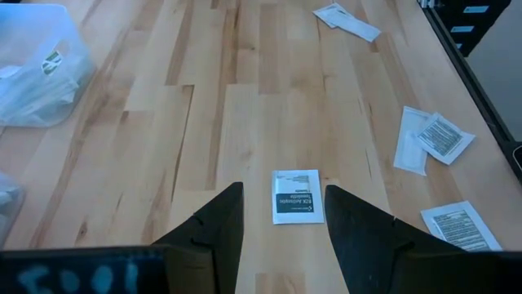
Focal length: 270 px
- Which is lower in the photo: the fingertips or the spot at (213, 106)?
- The fingertips are lower in the photo.
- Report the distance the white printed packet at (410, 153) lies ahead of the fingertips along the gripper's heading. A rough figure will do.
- That'd be 18 cm.
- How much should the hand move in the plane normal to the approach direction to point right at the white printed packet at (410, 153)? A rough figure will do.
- Move the gripper 15 cm to the right and 5 cm down.
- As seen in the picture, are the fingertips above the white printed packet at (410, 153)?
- No.
